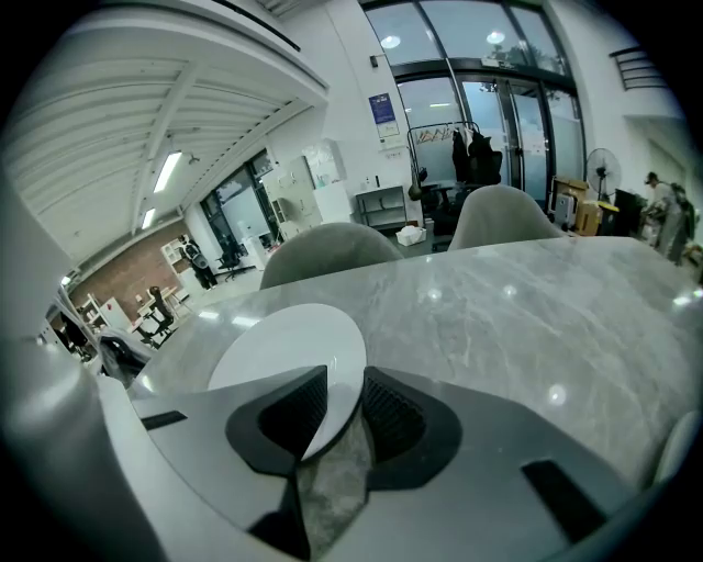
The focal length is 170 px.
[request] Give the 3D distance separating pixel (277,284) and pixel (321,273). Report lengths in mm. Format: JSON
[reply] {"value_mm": 99}
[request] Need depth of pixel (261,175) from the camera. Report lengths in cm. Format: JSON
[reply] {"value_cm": 303.5}
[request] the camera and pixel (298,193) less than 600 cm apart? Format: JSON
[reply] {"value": true}
